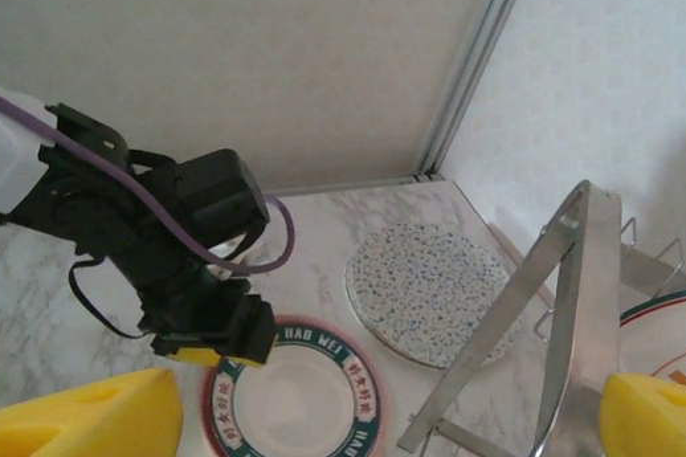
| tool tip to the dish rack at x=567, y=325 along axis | 10.6 cm |
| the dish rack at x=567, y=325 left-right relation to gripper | right |
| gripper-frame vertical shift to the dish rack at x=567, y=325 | down: 6.8 cm |
